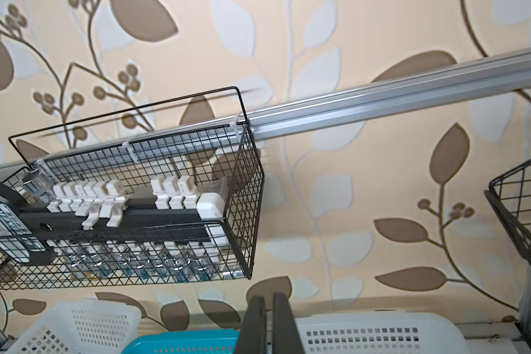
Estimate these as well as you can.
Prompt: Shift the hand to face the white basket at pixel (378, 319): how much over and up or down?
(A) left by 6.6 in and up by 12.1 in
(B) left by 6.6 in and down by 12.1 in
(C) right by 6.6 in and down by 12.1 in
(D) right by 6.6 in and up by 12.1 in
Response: C

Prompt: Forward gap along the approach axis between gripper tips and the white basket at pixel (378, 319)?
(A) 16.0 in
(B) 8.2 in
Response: B

